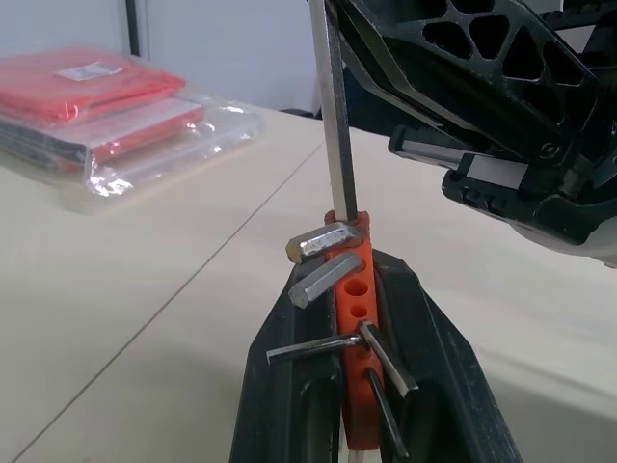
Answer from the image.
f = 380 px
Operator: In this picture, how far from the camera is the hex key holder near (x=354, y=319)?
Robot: Roughly 6.8 centimetres.
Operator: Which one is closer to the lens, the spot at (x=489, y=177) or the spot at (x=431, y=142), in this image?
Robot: The spot at (x=489, y=177).
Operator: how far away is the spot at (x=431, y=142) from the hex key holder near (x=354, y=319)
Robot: Close to 8.1 centimetres.
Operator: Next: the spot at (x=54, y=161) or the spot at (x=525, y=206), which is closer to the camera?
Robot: The spot at (x=525, y=206) is the nearer one.
